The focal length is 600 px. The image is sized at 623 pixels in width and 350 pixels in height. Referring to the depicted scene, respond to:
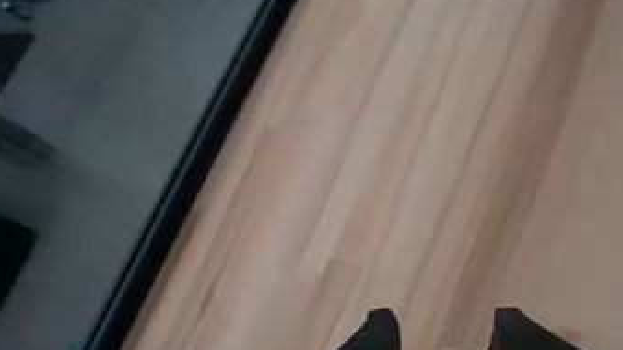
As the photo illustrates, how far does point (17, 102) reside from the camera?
3.13 metres

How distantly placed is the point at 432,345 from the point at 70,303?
1964 millimetres

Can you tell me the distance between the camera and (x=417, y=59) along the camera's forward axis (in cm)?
41.9

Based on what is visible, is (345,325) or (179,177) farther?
(179,177)

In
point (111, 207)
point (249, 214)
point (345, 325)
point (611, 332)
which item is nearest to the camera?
point (611, 332)

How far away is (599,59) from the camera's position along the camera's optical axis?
33.2 centimetres

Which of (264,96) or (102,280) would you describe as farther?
(102,280)

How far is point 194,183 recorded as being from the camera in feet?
1.61

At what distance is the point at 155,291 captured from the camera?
460mm

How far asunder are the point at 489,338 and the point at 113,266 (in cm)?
186.4

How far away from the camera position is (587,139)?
311mm

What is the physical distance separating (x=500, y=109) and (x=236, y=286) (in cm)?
20.9

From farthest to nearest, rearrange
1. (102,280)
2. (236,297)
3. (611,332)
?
(102,280) → (236,297) → (611,332)

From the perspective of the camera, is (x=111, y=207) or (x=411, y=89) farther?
(x=111, y=207)

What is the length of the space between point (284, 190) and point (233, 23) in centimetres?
197.3

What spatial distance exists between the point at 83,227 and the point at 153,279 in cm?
187.8

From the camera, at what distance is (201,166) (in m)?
0.49

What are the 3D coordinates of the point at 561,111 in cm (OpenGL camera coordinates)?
(14.2, 3.6, -33.0)

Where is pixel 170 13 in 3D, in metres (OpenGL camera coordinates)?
(-0.578, 0.666, -2.648)

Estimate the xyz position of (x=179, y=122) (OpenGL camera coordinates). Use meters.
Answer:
(-0.454, 0.178, -2.182)

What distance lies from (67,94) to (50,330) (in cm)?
122.5

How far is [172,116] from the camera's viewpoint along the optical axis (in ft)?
7.33

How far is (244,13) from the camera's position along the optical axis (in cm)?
228.7
